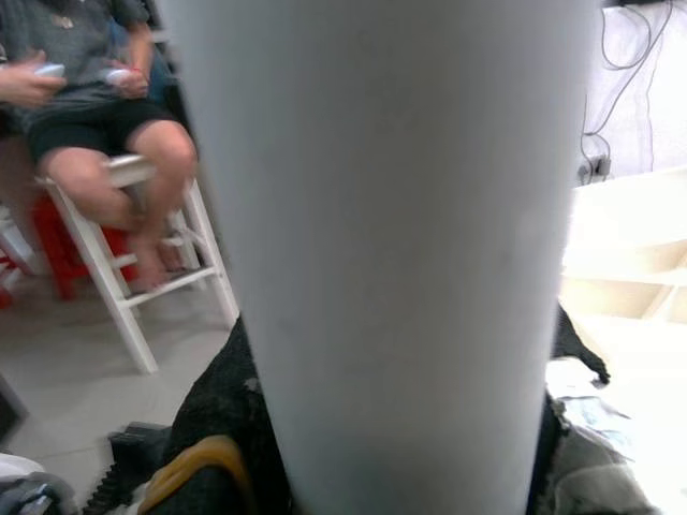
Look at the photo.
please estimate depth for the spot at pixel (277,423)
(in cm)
6.4 cm.

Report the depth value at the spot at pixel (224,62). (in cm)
4.7 cm.

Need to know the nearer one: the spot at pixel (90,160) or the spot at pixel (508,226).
The spot at pixel (508,226).

